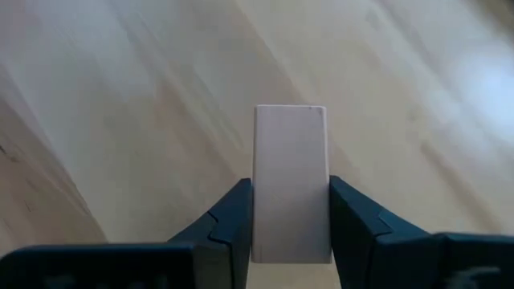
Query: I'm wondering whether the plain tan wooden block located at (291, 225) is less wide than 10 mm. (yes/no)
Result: No
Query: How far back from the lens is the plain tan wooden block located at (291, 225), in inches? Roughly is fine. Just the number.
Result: 4
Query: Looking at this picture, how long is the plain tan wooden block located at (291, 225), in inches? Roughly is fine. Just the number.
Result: 2
